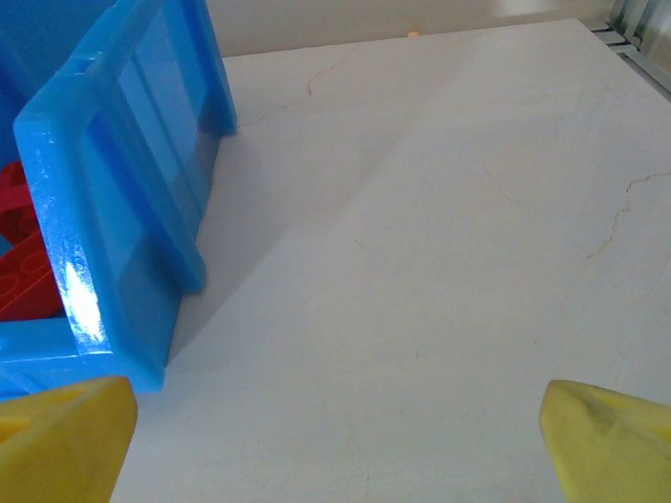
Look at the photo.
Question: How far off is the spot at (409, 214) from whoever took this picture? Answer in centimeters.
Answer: 22.6 cm

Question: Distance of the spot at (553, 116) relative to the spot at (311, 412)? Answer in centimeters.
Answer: 24.5 cm

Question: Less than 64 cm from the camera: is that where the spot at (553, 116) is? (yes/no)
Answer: yes

